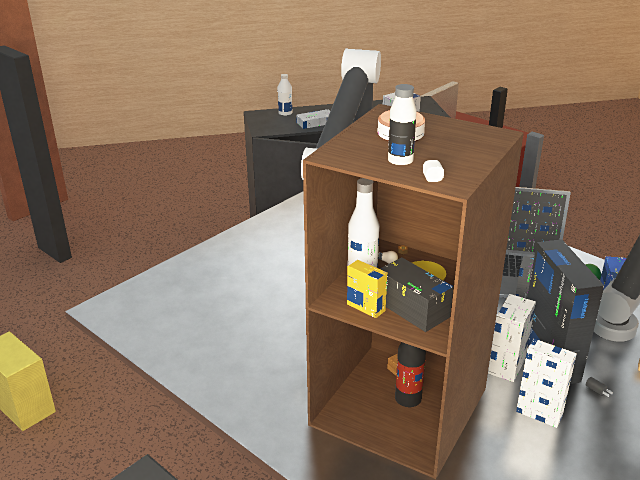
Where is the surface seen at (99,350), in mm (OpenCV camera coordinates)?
(-959, 481, 3240)

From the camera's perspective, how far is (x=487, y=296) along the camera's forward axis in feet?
4.803

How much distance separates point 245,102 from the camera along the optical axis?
16.875 feet

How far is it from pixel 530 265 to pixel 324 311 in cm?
65.6

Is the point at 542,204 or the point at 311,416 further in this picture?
the point at 542,204

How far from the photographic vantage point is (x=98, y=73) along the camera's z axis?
15.864 ft

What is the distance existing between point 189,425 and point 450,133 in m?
1.894

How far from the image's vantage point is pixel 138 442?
2787 millimetres

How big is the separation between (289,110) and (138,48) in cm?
198.4

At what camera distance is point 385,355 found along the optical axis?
1.797 meters

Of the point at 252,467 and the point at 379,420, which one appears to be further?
the point at 252,467

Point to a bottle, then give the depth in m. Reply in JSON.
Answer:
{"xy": [364, 227], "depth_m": 1.410}

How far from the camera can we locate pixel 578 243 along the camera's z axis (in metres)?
3.968

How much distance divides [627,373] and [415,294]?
704 mm

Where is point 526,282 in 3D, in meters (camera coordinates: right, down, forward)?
(0.511, 0.105, 1.842)

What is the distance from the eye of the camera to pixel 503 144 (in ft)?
4.362

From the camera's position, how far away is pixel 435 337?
1.362m

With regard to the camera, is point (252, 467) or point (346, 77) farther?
point (252, 467)
